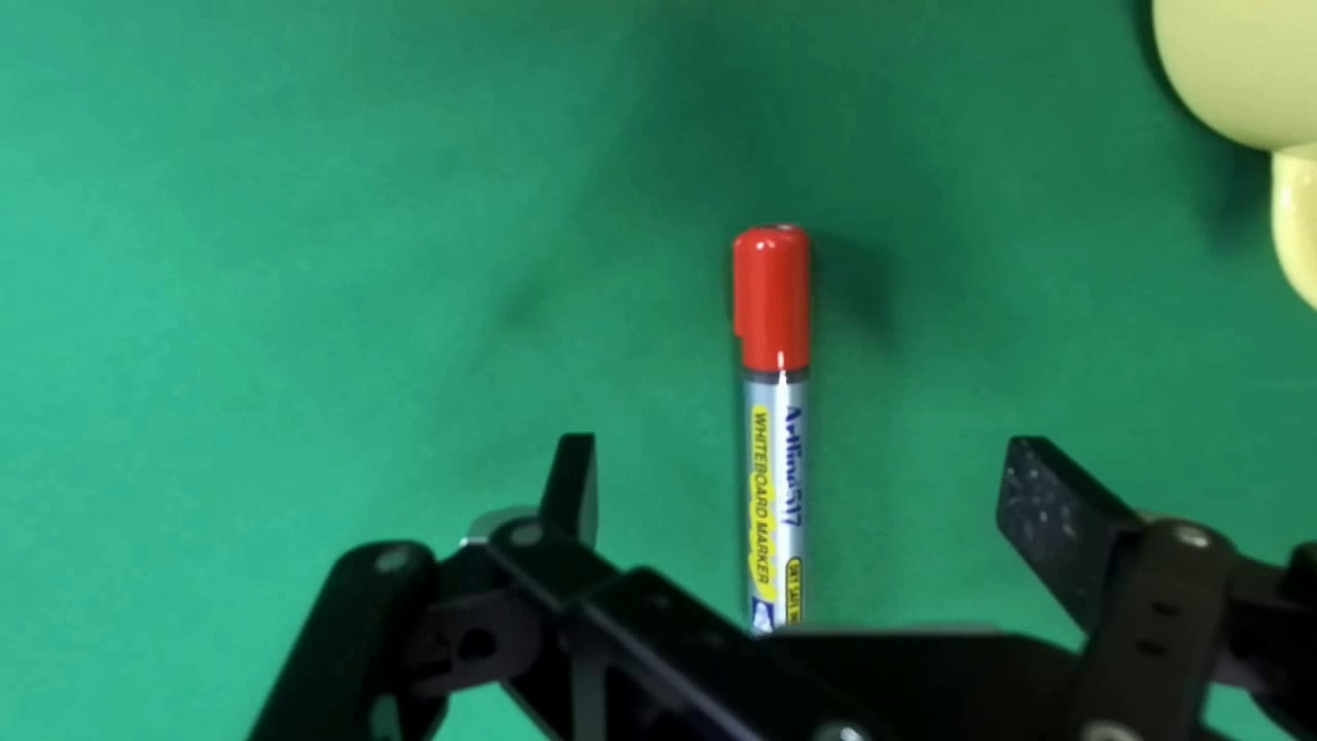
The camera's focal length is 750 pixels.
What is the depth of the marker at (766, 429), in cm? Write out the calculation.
True size ≈ 1.7 cm
Edges: (745, 429), (806, 429)
Size in pixels = 806 − 745 = 61 px
Distance from the camera = focal length × true size ÷ size in pixels = 750 × 1.7 ÷ 61 = 20.9 cm
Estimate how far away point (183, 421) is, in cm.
21.3
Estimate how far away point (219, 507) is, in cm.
22.3
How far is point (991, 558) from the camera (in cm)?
23.8
